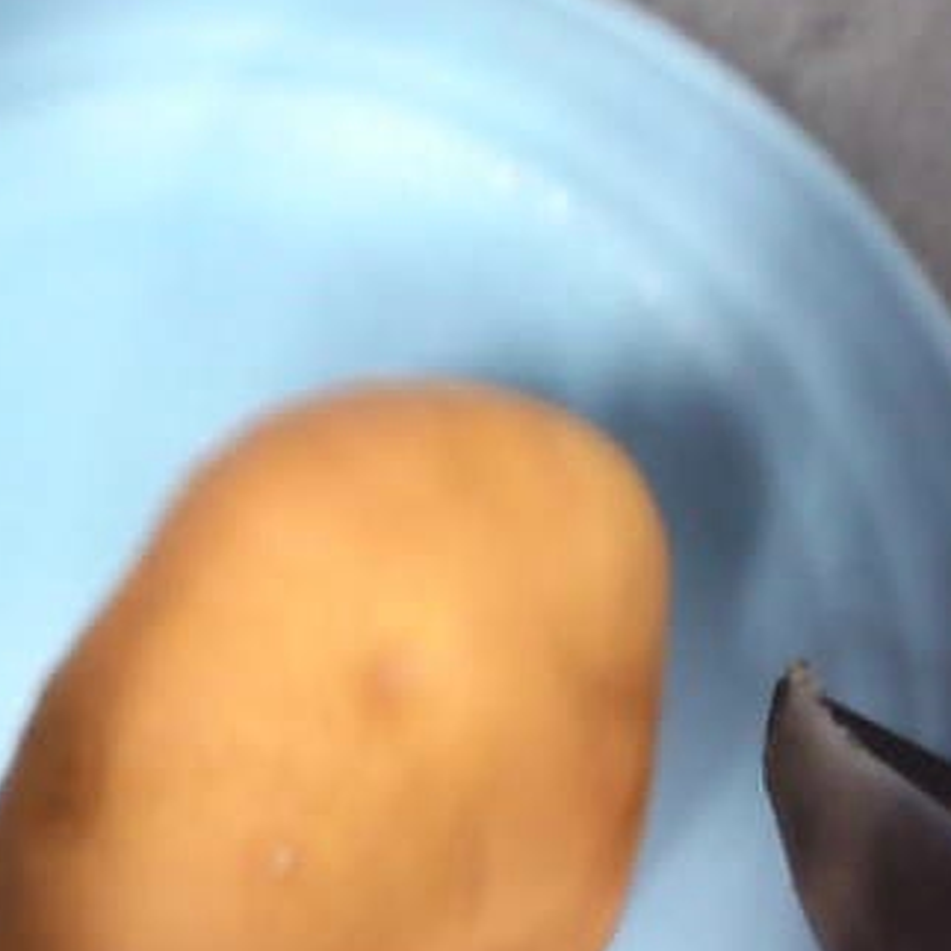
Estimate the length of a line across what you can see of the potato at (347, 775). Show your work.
Actual size ~ 5.9 cm
Edge pixels: (7, 775), (651, 775)
Size in the image = 651 - 7 = 644 px
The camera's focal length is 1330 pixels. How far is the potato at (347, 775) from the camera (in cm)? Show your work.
Distance = focal length * actual size / size in the image = 1330 * 5.9 / 644 = 12.2 cm
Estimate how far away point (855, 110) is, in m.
0.176
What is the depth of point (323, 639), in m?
0.114
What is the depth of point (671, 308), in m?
0.167
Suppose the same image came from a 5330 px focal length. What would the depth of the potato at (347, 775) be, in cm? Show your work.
Distance = focal length * actual size / size in the image = 5330 * 5.9 / 644 = 48.8 cm
